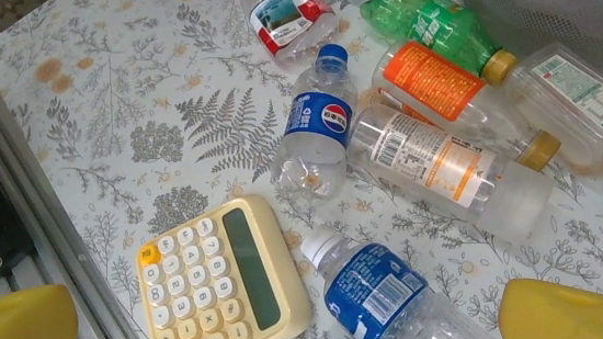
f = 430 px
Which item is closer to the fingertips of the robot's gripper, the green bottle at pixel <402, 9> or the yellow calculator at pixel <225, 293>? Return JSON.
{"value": "yellow calculator"}
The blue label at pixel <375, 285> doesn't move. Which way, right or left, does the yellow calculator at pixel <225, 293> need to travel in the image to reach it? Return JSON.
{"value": "right"}
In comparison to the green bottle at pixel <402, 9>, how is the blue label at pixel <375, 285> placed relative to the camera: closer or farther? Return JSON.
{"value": "closer"}
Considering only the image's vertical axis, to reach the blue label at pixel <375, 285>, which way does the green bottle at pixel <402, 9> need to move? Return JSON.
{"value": "down"}
